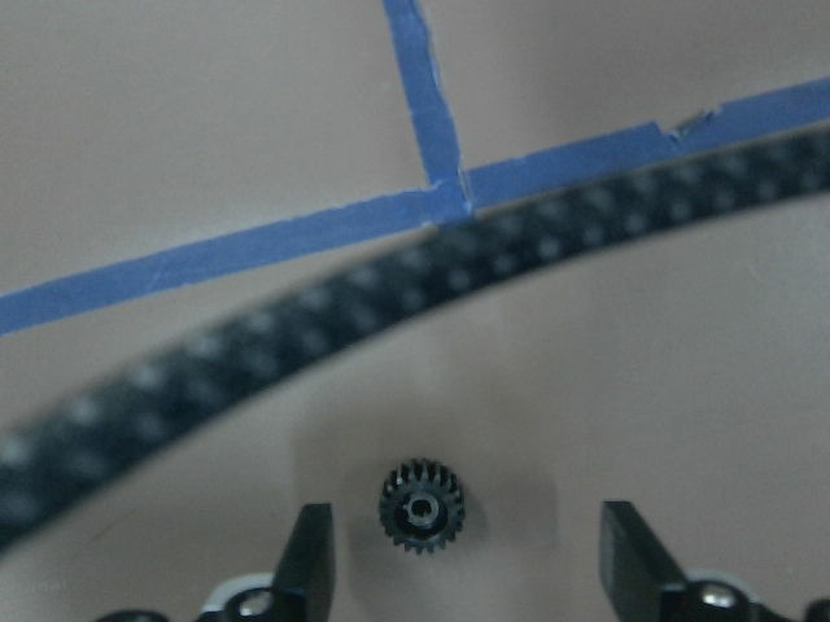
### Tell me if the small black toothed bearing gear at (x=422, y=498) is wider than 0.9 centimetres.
Yes.

